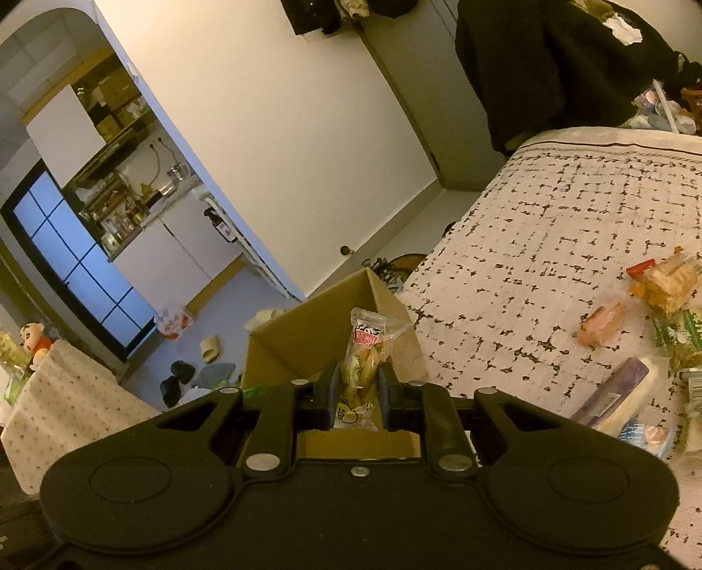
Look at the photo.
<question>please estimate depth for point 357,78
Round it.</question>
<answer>126 centimeters</answer>
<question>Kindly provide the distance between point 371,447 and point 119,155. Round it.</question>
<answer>286 centimeters</answer>
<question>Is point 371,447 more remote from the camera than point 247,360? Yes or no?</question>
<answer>no</answer>
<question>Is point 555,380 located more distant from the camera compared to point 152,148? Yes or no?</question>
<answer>no</answer>
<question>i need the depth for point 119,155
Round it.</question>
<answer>196 centimeters</answer>
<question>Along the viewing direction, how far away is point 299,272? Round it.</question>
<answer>136 centimeters</answer>
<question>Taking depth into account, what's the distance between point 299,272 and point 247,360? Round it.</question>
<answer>106 centimeters</answer>
